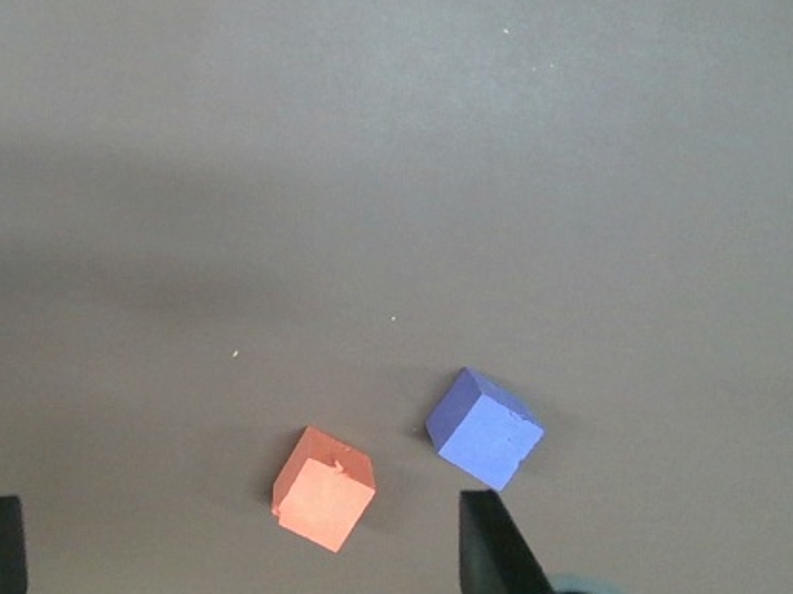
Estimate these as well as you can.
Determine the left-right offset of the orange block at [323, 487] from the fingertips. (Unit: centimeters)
3.8 cm right
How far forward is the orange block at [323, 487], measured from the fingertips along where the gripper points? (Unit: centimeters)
38.0 cm
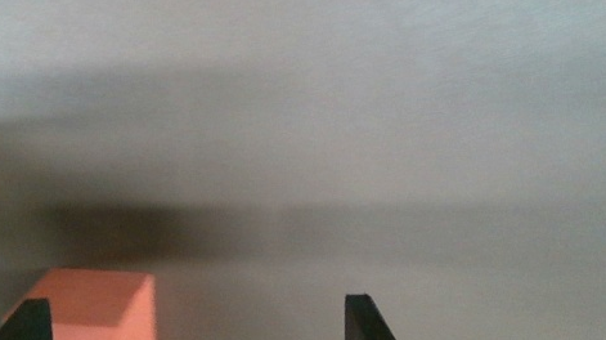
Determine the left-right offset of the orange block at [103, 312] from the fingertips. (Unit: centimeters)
5.4 cm left
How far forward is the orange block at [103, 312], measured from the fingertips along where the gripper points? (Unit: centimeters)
8.3 cm
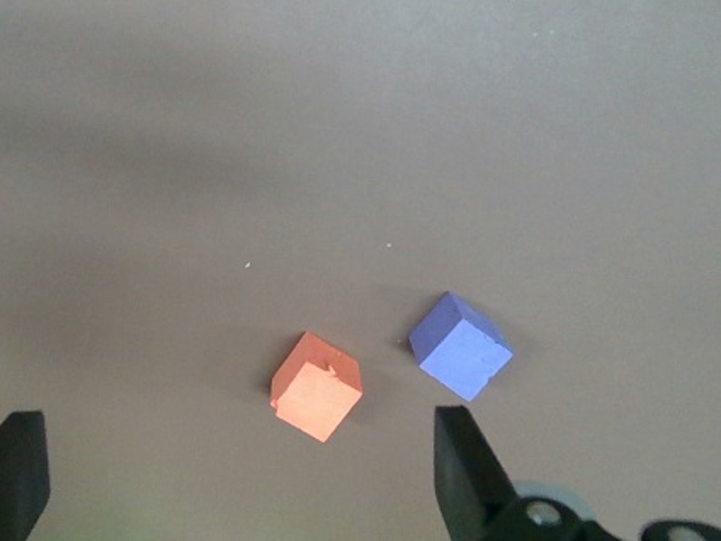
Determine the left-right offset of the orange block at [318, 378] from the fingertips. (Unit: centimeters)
4.3 cm right
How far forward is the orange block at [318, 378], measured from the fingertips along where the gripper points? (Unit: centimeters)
39.4 cm
